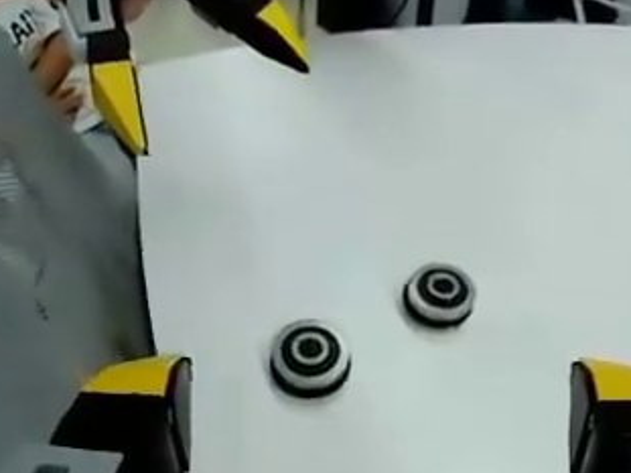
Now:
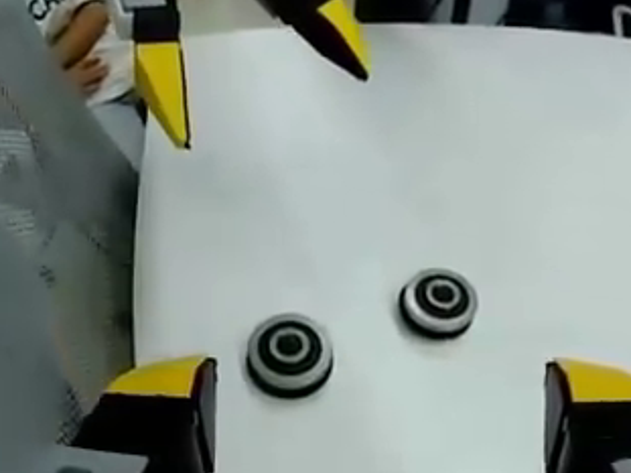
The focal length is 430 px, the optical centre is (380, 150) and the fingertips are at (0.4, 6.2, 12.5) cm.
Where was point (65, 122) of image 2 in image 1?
[59, 155]
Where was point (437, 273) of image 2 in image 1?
[436, 267]
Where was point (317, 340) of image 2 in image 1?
[335, 342]
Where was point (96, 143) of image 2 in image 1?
[90, 172]
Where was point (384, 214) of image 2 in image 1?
[376, 217]
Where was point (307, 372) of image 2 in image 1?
[327, 372]
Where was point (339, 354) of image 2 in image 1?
[354, 352]
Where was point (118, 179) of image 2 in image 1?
[118, 208]
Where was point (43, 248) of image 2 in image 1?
[38, 280]
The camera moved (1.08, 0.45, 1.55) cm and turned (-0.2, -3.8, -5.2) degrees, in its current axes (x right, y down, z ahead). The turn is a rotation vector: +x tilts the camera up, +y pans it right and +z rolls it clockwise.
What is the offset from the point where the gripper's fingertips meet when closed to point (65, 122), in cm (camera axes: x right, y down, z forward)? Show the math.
Same point in image 1: (59, 155)
Lens distortion: large, but it has little effect on this depth
Corrected for the turn = (59, 155) rotated by (0.2, 3.8, 5.2) degrees = (102, 127)
Shift in x = 102 - 65 = 37 px
Pixels from centre = 102 - 380 = -278 px
Depth = (focal length * move right - pixels from centre * move ahead) / shift = (430 * 1.08 - (-278) * 1.55) / 37 = (464.4 - (-430.9)) / 37 = 895.3 / 37 = 24.2 cm
Right of the camera ≈ -22.0 cm
Down from the camera ≈ -2.0 cm
Offset = (right, down, depth) - fingertips = (-22.0, -2.0, 24.2) - (0.4, 6.2, 12.5) = (-22.4, -8.2, 11.7) cm
Between the fingers? no
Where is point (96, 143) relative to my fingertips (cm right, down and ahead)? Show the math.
Same point in image 1: (90, 172)
Lens distortion: large, but it has little effect on this depth
Corrected for the turn = (90, 172) rotated by (0.2, 3.8, 5.2) degrees = (129, 146)
Shift in x = 129 - 96 = 33 px
Pixels from centre = 129 - 380 = -251 px
Depth = (focal length * move right - pixels from centre * move ahead) / shift = (430 * 1.08 - (-251) * 1.55) / 33 = (464.4 - (-389.05)) / 33 = 853.45 / 33 = 25.9 cm
Right of the camera ≈ -20.3 cm
Down from the camera ≈ -0.5 cm
Offset = (right, down, depth) - fingertips = (-20.3, -0.5, 25.9) - (0.4, 6.2, 12.5) = (-20.7, -6.7, 13.4) cm
Between the fingers? no
